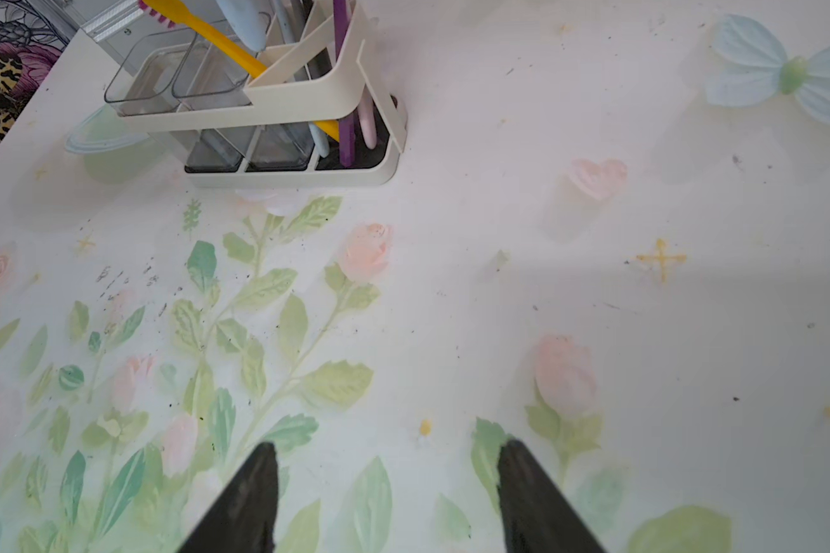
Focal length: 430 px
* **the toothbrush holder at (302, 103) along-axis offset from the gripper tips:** 23 cm
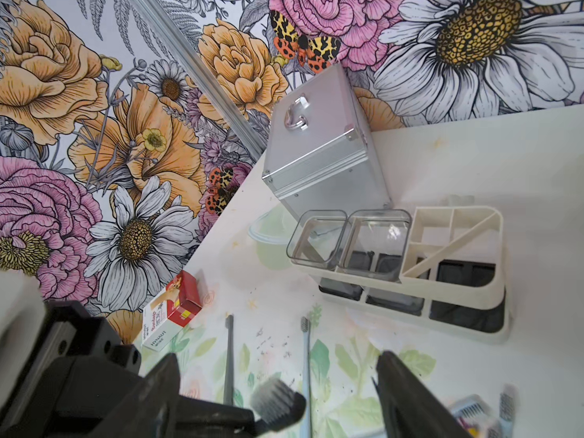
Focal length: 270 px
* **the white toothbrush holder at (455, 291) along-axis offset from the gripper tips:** 11 cm
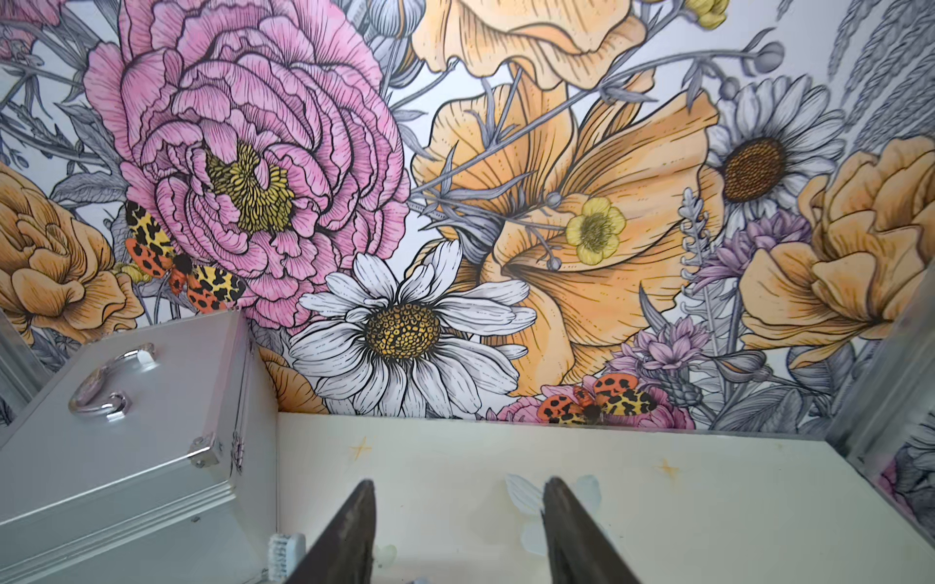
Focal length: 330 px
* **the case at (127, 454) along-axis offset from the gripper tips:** 10 cm
